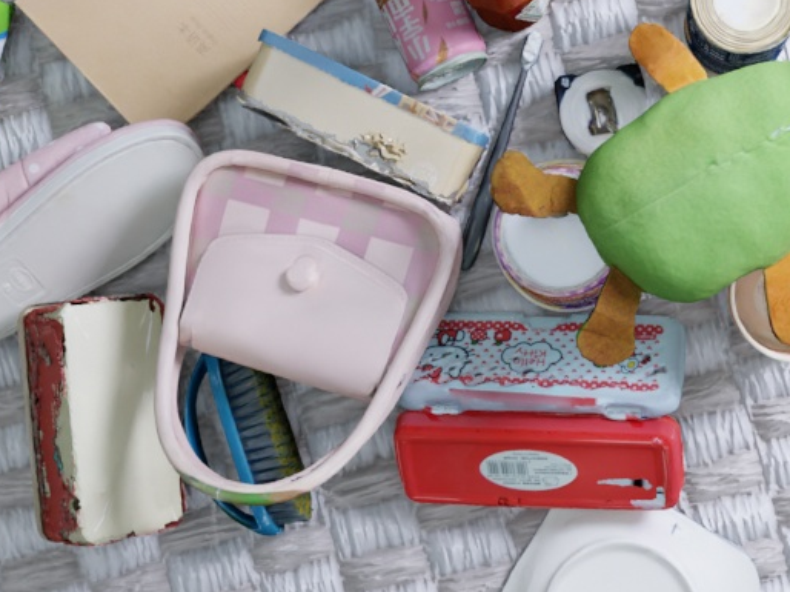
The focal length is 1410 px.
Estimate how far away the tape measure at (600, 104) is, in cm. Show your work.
Edge pixels: (561, 128), (639, 68)
Real size across the view ≈ 7.0 cm
Size in pixels = √((639 − 561)² + (128 − 68)²) = 98 px
Depth = focal length × real size ÷ size in pixels = 1410 × 7.0 ÷ 98 = 100.7 cm
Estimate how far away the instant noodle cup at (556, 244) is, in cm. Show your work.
Edge pixels: (554, 161), (554, 311)
Real size across the view ≈ 10.3 cm
Size in pixels = 311 − 161 = 150 px
Depth = focal length × real size ÷ size in pixels = 1410 × 10.3 ÷ 150 = 96.8 cm
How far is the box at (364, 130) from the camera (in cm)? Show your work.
Edge pixels: (248, 67), (474, 173)
Real size across the view ≈ 17.3 cm
Size in pixels = √((474 − 248)² + (173 − 67)²) = 250 px
Depth = focal length × real size ÷ size in pixels = 1410 × 17.3 ÷ 250 = 97.6 cm
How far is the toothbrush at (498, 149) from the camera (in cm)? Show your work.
Edge pixels: (535, 31), (462, 270)
Real size across the view ≈ 17.9 cm
Size in pixels = √((535 − 462)² + (270 − 31)²) = 250 px
Depth = focal length × real size ÷ size in pixels = 1410 × 17.9 ÷ 250 = 101.0 cm
